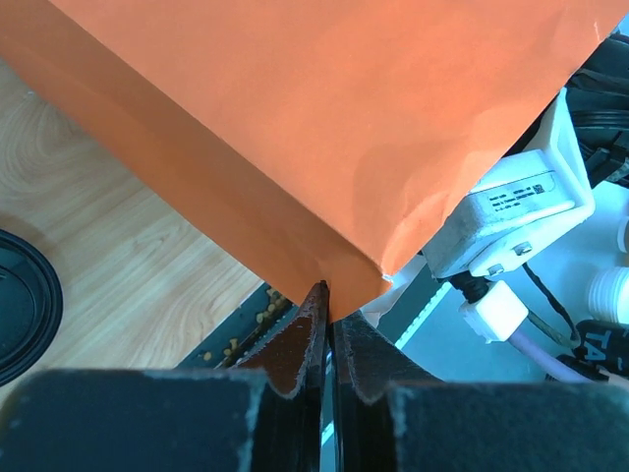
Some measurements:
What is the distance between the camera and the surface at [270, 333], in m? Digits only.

0.358

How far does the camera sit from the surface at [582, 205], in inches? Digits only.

5.4

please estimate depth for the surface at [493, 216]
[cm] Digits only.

13.6

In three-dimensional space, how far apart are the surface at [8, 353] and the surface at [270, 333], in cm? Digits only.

17.8

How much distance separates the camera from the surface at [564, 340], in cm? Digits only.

61.0

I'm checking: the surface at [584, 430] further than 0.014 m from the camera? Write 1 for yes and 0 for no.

1

